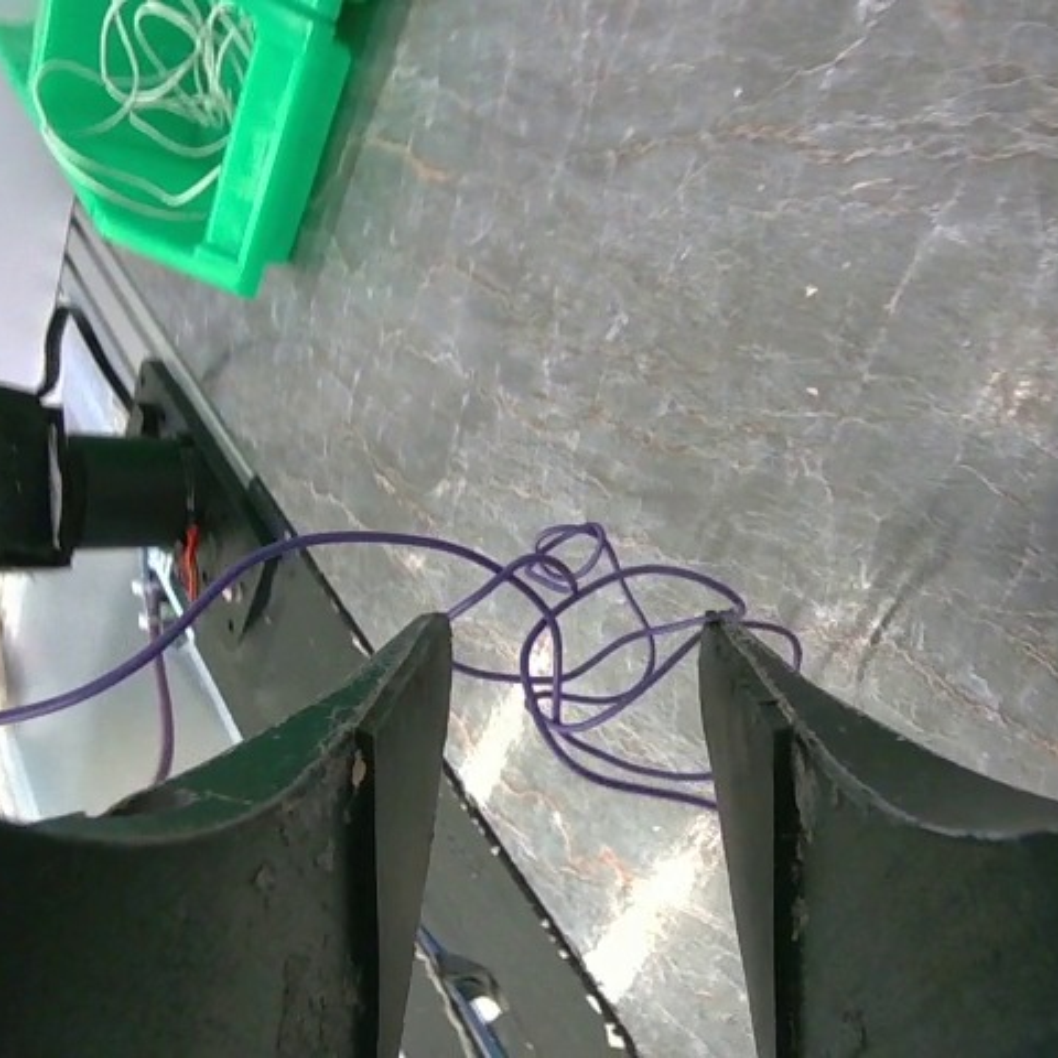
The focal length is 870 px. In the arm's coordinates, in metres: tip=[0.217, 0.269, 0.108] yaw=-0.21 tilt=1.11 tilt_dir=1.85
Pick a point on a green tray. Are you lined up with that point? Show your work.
Green tray: at (252, 208)
Going straight down, the gripper lands at: (837, 606)
Offset right in the picture: about -0.245 m
Offset up in the picture: about 0.163 m
Picture right, in the arm's axes = (cos(yaw), sin(yaw)) = (cos(-0.21), sin(-0.21)) = (0.978, -0.208)
Picture up, in the arm's axes = (-sin(yaw), cos(yaw)) = (0.208, 0.978)
Move = offset right * picture right + offset up * picture up = -0.245 * (0.978, -0.208) + 0.163 * (0.208, 0.978) = (-0.206, 0.210) m
New position = tip + move = (0.217, 0.269) + (-0.206, 0.210) = (0.011, 0.479) m
Distance to move = sqrt((-0.206)^2 + 0.210^2) = 0.294 m
Lined up (within 0.02 m)? 0.294 >= 0.02, so no
